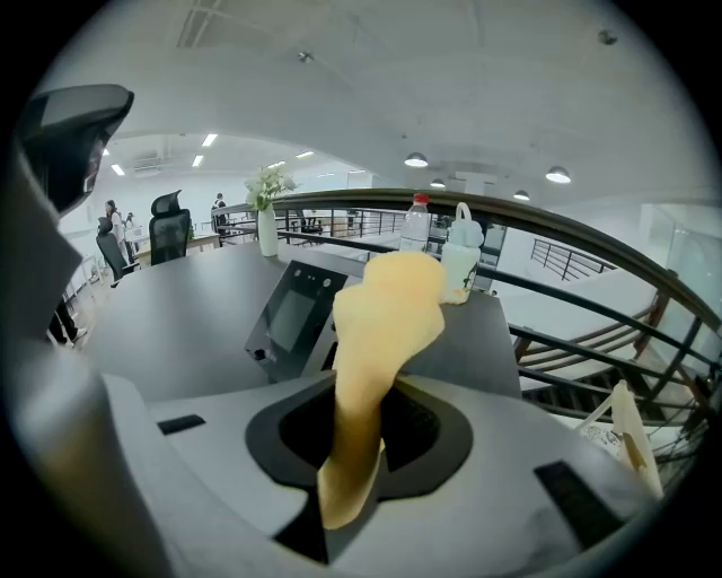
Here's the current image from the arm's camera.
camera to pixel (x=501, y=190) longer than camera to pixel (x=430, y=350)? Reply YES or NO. YES
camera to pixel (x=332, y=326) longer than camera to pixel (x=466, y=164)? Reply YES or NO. NO
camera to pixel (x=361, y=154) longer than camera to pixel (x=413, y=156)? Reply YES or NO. YES
